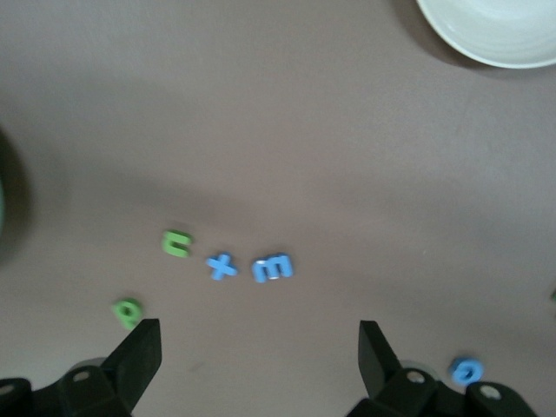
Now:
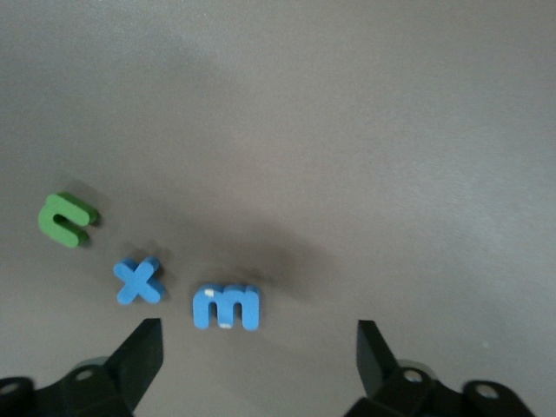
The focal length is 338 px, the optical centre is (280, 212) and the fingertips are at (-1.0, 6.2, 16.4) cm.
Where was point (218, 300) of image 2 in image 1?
[266, 264]
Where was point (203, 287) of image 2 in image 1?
[256, 260]
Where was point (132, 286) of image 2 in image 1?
[219, 269]
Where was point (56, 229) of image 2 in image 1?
[172, 249]
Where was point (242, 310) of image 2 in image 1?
[280, 267]
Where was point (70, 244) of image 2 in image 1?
[182, 255]
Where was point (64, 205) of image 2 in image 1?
[173, 236]
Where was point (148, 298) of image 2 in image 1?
[229, 273]
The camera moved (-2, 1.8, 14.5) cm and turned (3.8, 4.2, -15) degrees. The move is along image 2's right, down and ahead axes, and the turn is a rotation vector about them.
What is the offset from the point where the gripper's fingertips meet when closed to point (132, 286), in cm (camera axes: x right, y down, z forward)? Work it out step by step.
Match in image 1: (219, 269)
Lens distortion: small
Corrected for the turn = (219, 269) rotated by (-3.8, -4.2, 15) degrees = (176, 272)
Shift in x = 176 - 132 = 44 px
Pixels from centre = 176 - 280 = -104 px
Depth = (focal length · move right - pixels from centre · move ahead) / shift = (338 · (-2) - (-104) · 14.5) / 44 = (-676 - (-1508)) / 44 = 832 / 44 = 18.9 cm
Right of the camera = (x - centre x) · depth / focal length = (132 - 280) · 18.9 / 338 = -8.3 cm
Down from the camera = (y - centre y) · depth / focal length = (286 - 212) · 18.9 / 338 = 4.1 cm
From the fingertips = (right, down, depth) - fingertips = (-8.3, 4.1, 18.9) - (-1.0, 6.2, 16.4) = (-7.3, -2.1, 2.5) cm
Between the fingers? no
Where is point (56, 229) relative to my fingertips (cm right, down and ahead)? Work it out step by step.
Match in image 1: (172, 249)
Lens distortion: small
Corrected for the turn = (172, 249) rotated by (-3.8, -4.2, 15) degrees = (134, 239)
Shift in x = 134 - 56 = 78 px
Pixels from centre = 134 - 280 = -146 px
Depth = (focal length · move right - pixels from centre · move ahead) / shift = (338 · (-2) - (-146) · 14.5) / 78 = (-676 - (-2117)) / 78 = 1441 / 78 = 18.5 cm
Right of the camera ≈ -12.5 cm
Down from the camera ≈ 1.0 cm
From the fingertips = (right, down, depth) - fingertips = (-12.5, 1.0, 18.5) - (-1.0, 6.2, 16.4) = (-11.5, -5.2, 2.1) cm
Between the fingers? no
